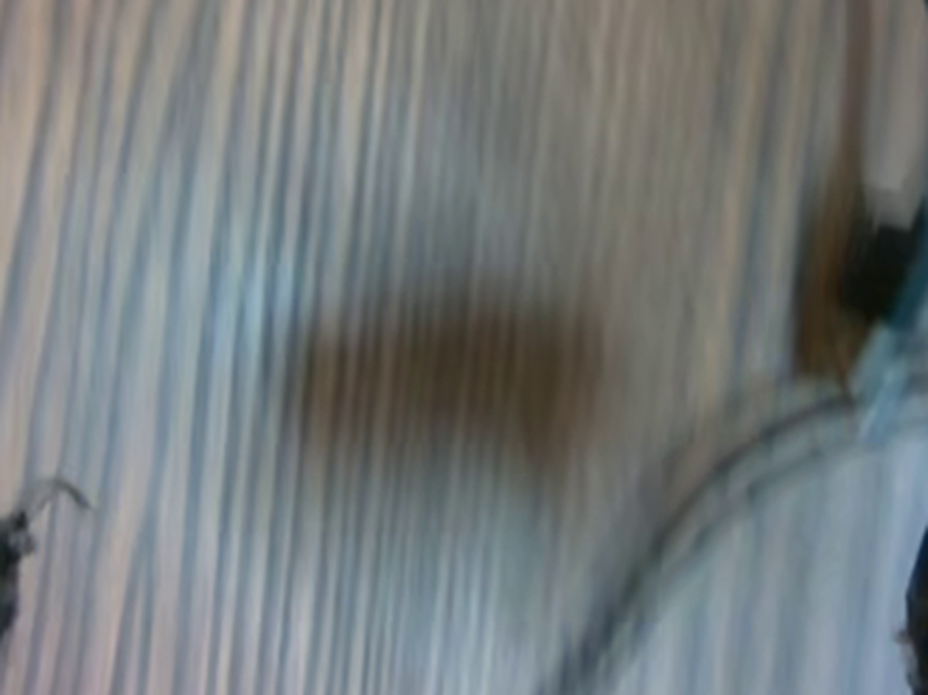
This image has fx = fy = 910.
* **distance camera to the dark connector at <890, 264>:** 5.6 inches
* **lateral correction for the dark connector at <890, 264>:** right
